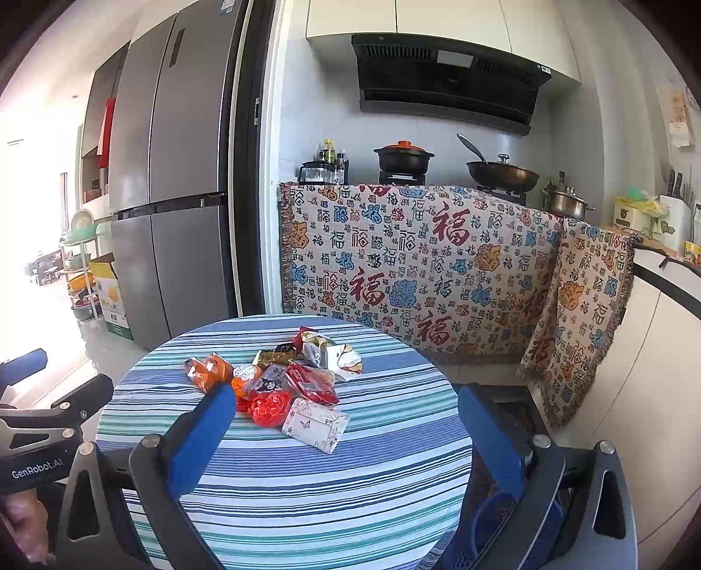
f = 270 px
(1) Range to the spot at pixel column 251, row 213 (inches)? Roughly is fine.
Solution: 33 inches
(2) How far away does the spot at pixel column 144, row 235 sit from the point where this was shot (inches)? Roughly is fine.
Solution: 37 inches
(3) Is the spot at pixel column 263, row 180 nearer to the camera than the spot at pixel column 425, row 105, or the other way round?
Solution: The spot at pixel column 263, row 180
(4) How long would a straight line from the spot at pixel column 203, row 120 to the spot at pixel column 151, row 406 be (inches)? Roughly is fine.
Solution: 39 inches
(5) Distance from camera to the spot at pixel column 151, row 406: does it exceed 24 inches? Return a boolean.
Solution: False
